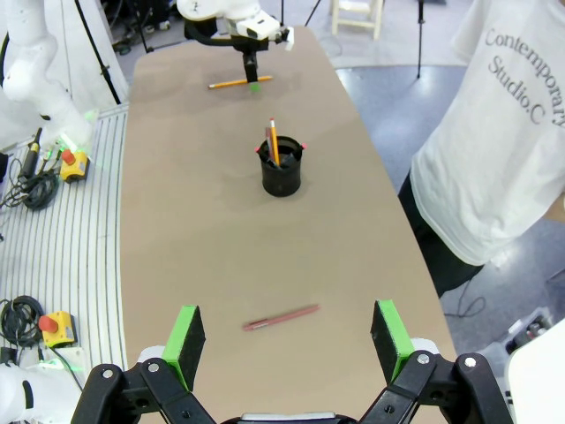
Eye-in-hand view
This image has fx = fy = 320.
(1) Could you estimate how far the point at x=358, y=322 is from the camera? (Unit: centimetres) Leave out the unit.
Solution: 54.5
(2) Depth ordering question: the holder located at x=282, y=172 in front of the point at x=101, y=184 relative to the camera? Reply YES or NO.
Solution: YES
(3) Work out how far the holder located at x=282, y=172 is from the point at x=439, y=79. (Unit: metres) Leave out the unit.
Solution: 2.396
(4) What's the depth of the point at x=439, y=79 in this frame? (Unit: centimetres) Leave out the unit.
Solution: 228.2
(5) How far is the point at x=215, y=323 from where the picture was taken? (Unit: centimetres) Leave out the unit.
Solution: 54.8
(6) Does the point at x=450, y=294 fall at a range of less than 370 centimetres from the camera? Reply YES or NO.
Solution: YES
